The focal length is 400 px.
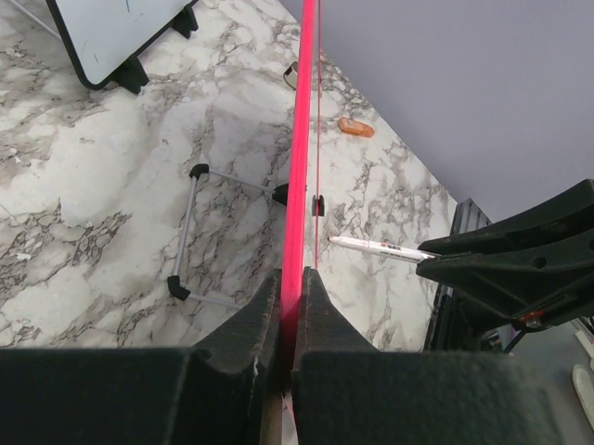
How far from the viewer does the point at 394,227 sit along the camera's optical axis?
63.6 centimetres

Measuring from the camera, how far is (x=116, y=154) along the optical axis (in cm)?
39.7

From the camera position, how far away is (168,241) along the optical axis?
0.387 metres

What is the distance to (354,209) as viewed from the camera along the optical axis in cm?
59.3

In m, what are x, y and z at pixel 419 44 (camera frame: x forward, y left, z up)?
(0.729, -0.225, 0.326)

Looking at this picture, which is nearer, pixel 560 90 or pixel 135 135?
pixel 135 135

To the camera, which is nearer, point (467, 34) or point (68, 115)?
point (68, 115)

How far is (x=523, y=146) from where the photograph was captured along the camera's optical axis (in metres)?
0.747

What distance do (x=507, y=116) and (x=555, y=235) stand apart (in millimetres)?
561

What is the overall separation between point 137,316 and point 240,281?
4.31 inches

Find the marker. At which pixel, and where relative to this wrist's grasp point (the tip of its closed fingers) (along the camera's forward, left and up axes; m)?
(377, 247), offset (0.144, -0.060, 0.002)

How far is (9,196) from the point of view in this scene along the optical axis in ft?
1.057

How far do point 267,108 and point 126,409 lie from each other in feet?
1.897

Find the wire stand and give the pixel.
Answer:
(186, 222)

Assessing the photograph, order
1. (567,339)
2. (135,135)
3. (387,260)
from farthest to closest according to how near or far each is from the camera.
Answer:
(567,339), (387,260), (135,135)

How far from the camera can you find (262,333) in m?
0.086

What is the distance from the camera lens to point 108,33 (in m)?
0.393

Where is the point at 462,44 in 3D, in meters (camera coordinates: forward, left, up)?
(0.700, -0.294, 0.315)

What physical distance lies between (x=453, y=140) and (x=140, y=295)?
2.212 ft
